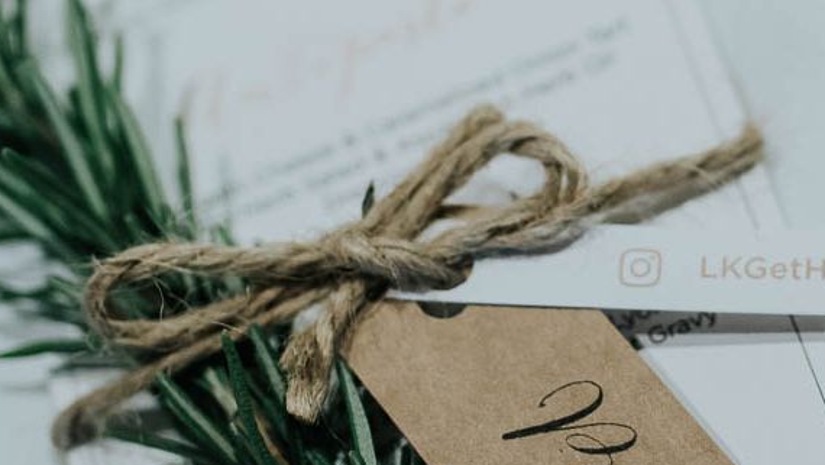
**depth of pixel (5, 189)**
roughly 23.0 cm

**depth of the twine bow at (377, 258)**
roughly 20.2 cm

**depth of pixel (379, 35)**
roughly 23.9 cm

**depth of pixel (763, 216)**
roughly 21.8 cm

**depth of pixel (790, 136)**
roughly 22.1 cm

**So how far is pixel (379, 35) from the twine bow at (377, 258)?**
roughly 5.3 cm

